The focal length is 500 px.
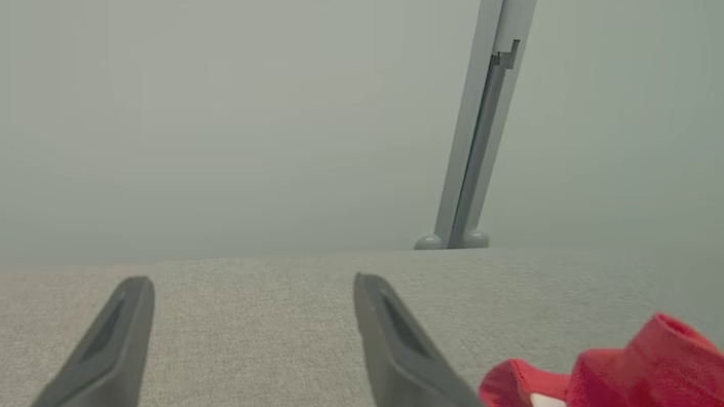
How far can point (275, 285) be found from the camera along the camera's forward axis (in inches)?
13.47

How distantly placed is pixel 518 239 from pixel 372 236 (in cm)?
23.6

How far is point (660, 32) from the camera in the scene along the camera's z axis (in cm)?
74.0

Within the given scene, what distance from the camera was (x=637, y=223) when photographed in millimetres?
858

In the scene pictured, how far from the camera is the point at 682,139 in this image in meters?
0.82

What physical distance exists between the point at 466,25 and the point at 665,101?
32.5 cm

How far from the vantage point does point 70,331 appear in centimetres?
26.4

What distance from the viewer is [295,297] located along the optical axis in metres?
0.33

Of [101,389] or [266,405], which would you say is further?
[266,405]

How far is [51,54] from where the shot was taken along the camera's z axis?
0.51 metres

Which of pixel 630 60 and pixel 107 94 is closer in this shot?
pixel 107 94

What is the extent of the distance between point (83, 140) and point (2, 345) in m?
0.36

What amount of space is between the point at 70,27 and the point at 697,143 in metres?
0.86

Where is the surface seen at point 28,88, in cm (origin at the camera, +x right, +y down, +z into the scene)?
(-36.8, -13.2, 51.0)

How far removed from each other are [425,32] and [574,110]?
0.25 m

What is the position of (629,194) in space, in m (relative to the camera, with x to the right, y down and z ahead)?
(0.390, -0.010, 0.831)

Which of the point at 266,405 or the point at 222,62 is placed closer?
the point at 266,405

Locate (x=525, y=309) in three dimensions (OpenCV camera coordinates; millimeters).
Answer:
(104, 70, 344)

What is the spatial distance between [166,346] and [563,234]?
698 millimetres

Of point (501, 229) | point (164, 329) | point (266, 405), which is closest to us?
point (266, 405)

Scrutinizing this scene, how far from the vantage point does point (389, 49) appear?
636 millimetres

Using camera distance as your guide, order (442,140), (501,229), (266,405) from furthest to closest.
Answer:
(501,229) → (442,140) → (266,405)

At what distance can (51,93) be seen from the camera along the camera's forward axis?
0.52m
